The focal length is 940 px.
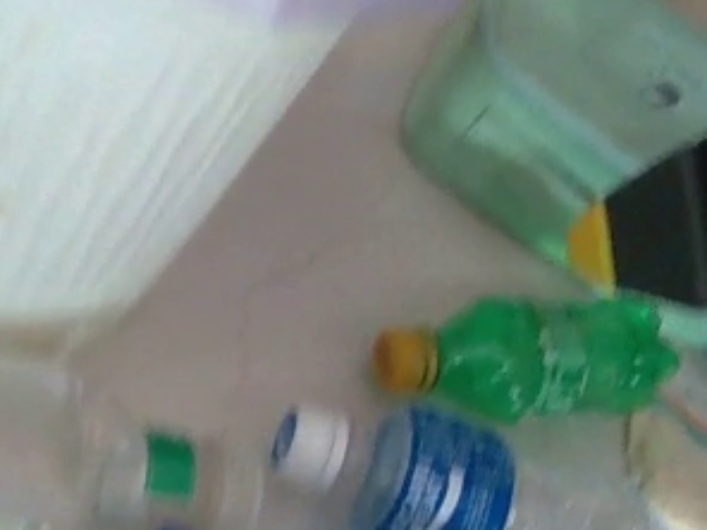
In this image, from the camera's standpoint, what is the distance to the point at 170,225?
1.031 feet

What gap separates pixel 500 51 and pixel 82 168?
0.320 metres

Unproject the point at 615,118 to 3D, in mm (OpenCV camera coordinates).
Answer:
(148, -83, 533)

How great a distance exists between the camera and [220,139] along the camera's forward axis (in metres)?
0.274

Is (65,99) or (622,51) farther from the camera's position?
(622,51)

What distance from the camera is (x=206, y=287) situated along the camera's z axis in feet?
1.424

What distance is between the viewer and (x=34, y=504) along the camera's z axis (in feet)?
0.952

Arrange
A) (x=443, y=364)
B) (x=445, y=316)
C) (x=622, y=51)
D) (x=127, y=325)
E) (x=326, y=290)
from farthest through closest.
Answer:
(x=622, y=51)
(x=445, y=316)
(x=326, y=290)
(x=443, y=364)
(x=127, y=325)

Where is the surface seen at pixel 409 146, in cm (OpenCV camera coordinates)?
(3.4, -7.1, 56.8)

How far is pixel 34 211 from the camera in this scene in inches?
10.23

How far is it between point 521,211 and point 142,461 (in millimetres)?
306

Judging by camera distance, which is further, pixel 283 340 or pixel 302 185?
pixel 302 185

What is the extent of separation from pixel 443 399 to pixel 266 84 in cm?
23.7

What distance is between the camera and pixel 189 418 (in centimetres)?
38.9

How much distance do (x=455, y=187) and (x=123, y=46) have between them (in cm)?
36.9

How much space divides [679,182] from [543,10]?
0.918 feet

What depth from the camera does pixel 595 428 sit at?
508 millimetres

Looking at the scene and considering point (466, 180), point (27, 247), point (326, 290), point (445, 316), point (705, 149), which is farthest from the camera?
point (466, 180)

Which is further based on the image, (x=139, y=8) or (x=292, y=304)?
(x=292, y=304)

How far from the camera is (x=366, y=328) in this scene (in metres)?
0.469

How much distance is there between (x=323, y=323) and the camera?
1.501 ft

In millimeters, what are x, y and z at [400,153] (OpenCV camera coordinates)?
(28, -66, 566)

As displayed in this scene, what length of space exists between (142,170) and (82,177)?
1.8cm
